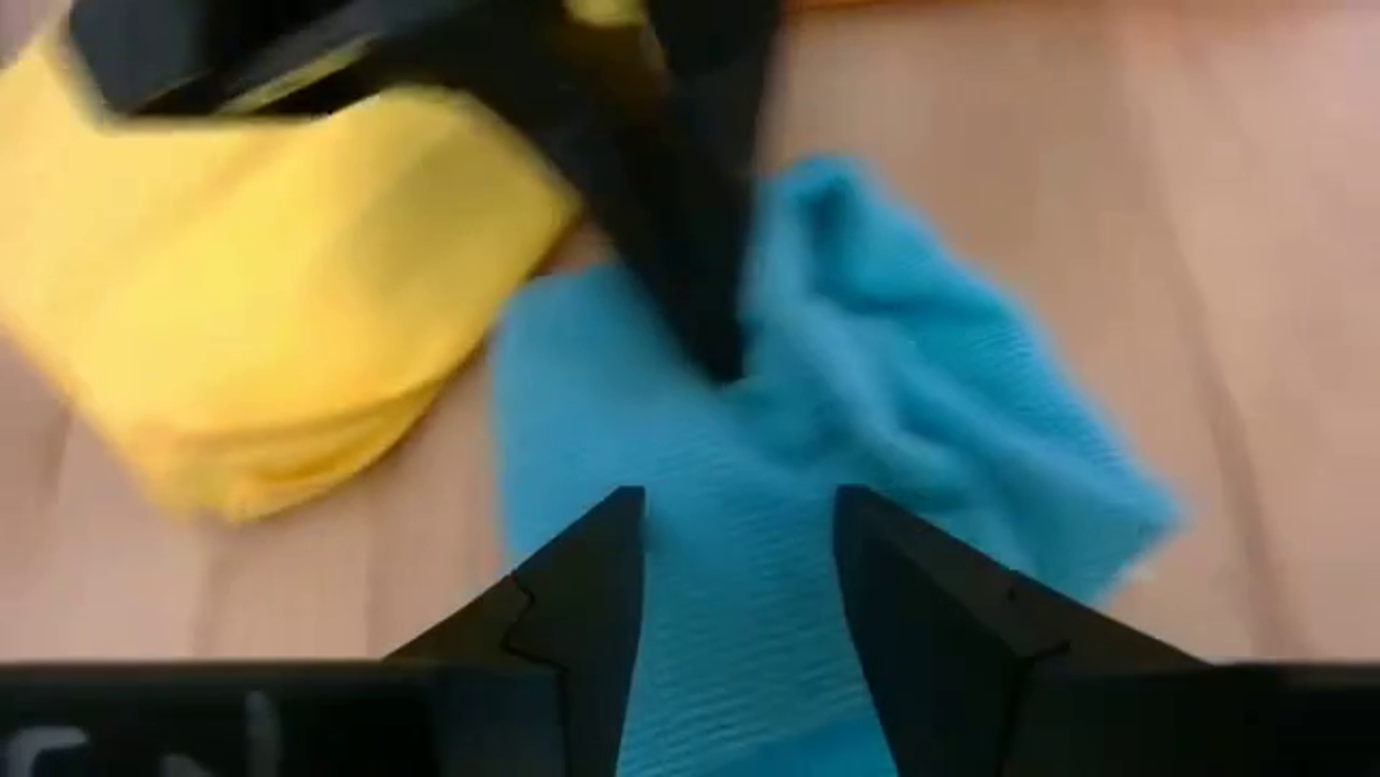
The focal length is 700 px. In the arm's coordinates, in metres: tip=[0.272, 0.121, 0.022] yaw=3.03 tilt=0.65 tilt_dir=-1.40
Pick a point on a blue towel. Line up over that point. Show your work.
Blue towel: pixel (902, 396)
Going straight down, the gripper lands at: (766, 521)
Gap right in the picture: about 0.025 m
Gap up in the picture: about 0.021 m
Picture right, in the arm's axes = (cos(yaw), sin(yaw)) = (cos(3.03), sin(3.03)) = (-0.994, 0.111)
Picture up, in the arm's axes = (-sin(yaw), cos(yaw)) = (-0.111, -0.994)
Move = gap right * picture right + gap up * picture up = 0.025 * (-0.994, 0.111) + 0.021 * (-0.111, -0.994) = (-0.027, -0.018) m
New position = tip + move = (0.272, 0.121) + (-0.027, -0.018) = (0.245, 0.103) m
Distance to move = sqrt((-0.027)^2 + (-0.018)^2) = 0.032 m
Lined up before moving (within 0.02 m)? 0.032 >= 0.02, so no
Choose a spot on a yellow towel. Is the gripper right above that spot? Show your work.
Yellow towel: pixel (261, 273)
Going straight down, the gripper lands at: (766, 521)
Gap right in the picture: about -0.132 m
Gap up in the picture: about 0.067 m
Picture right, in the arm's axes = (cos(yaw), sin(yaw)) = (cos(3.03), sin(3.03)) = (-0.994, 0.111)
Picture up, in the arm's axes = (-sin(yaw), cos(yaw)) = (-0.111, -0.994)
Move = gap right * picture right + gap up * picture up = -0.132 * (-0.994, 0.111) + 0.067 * (-0.111, -0.994) = (0.124, -0.081) m
New position = tip + move = (0.272, 0.121) + (0.124, -0.081) = (0.396, 0.040) m
Distance to move = sqrt(0.124^2 + (-0.081)^2) = 0.148 m
Lined up (within 0.02 m)? 0.148 >= 0.02, so no
